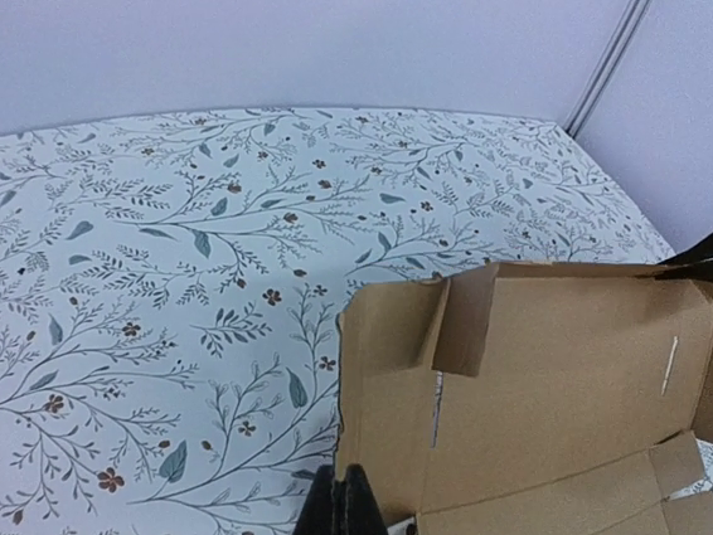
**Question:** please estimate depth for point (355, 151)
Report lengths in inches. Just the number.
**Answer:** 22

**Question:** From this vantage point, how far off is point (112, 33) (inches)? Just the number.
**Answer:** 16

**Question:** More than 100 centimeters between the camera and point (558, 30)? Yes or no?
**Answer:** no

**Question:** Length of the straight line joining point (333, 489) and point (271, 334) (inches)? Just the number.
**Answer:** 11

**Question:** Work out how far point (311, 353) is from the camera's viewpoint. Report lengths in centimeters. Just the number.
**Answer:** 35

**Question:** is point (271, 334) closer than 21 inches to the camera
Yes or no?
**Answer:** yes

